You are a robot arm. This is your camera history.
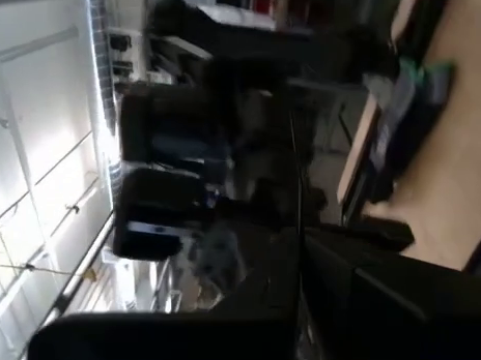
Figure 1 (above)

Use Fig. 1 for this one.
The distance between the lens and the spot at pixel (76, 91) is 388.8 centimeters.
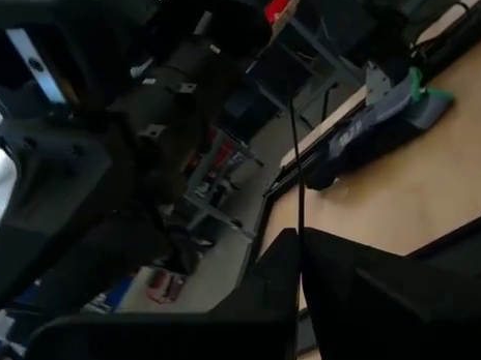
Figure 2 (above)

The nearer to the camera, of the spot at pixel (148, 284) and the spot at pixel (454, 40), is the spot at pixel (454, 40).
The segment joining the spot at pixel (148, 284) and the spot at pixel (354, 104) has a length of 392.7 centimeters.
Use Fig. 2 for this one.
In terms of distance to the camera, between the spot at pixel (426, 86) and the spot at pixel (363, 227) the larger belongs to the spot at pixel (426, 86).
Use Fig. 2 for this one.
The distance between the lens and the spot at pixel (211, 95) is 22.4 centimeters.
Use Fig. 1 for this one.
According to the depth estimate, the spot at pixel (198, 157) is 26.0 centimeters from the camera.
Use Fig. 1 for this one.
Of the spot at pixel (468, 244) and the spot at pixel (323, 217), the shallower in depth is the spot at pixel (323, 217).
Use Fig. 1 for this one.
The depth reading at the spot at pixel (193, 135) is 25.3 centimeters.
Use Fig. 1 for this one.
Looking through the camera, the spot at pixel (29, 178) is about 321.8 centimeters away.
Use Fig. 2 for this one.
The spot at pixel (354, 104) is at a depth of 62.2 centimeters.
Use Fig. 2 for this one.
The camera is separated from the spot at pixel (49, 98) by 14.9 centimeters.
